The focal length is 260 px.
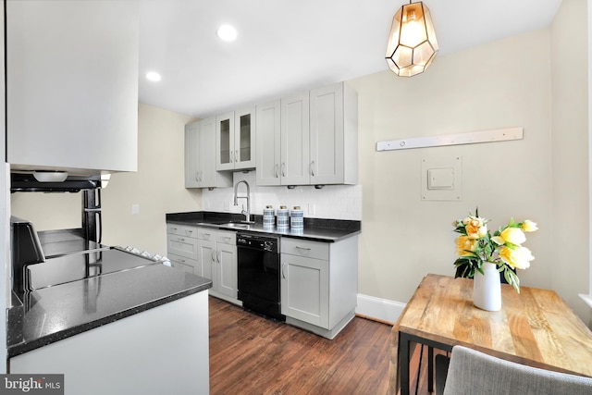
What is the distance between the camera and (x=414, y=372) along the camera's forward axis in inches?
76.2

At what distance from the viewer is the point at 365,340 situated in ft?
7.65

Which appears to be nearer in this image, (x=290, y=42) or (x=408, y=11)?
(x=408, y=11)

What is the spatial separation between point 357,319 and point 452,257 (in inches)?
44.5

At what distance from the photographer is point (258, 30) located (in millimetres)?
1963

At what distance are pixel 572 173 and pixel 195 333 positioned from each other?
2.32 metres

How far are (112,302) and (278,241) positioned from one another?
174cm

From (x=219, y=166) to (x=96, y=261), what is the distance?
87.4 inches

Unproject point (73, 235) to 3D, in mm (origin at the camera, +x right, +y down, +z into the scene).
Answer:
(-2232, 381, 2625)

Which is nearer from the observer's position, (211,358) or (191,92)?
(211,358)

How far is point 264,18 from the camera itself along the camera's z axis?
1.84 meters

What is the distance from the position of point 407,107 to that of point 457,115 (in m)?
0.44

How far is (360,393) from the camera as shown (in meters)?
1.73

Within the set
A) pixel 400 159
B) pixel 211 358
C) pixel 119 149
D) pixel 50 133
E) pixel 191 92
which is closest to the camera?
pixel 50 133

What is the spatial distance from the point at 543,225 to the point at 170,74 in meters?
3.55

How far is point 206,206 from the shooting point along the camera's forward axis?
4219 millimetres

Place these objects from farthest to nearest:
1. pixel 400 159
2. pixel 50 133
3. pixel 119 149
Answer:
pixel 400 159 > pixel 119 149 > pixel 50 133

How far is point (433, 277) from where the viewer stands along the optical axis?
1802 mm

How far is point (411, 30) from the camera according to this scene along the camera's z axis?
1136 millimetres

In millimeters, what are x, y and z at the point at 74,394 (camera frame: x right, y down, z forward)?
(-695, 618, 821)

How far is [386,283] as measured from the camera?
8.66ft

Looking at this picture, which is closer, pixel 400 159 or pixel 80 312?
pixel 80 312

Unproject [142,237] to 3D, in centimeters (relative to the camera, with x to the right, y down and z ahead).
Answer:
(-204, 53, 349)
